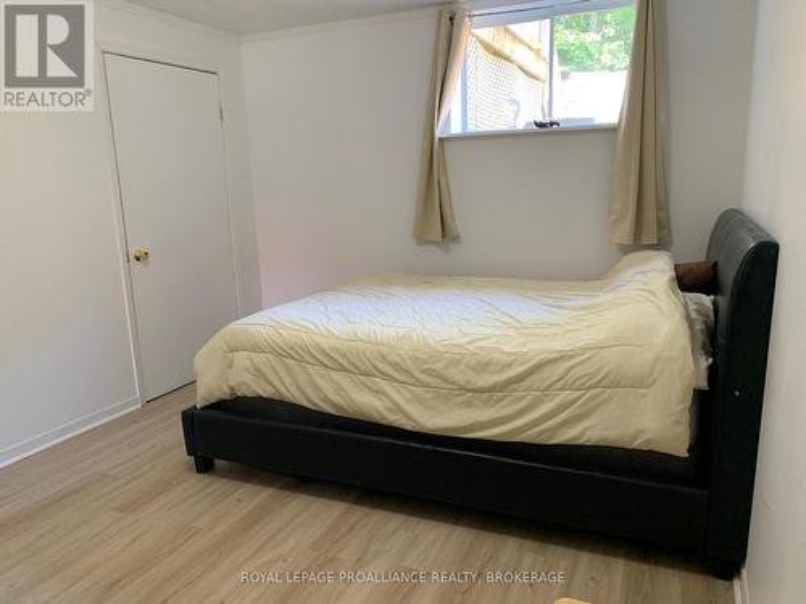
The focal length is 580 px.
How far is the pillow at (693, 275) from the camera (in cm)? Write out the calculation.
Endpoints: (675, 277), (717, 277)
Actual span ≈ 18.8 cm
Apparent span = 717 - 675 = 42 px
Distance from the camera = focal length * actual span / apparent span = 580 * 18.8 / 42 = 259.6 cm
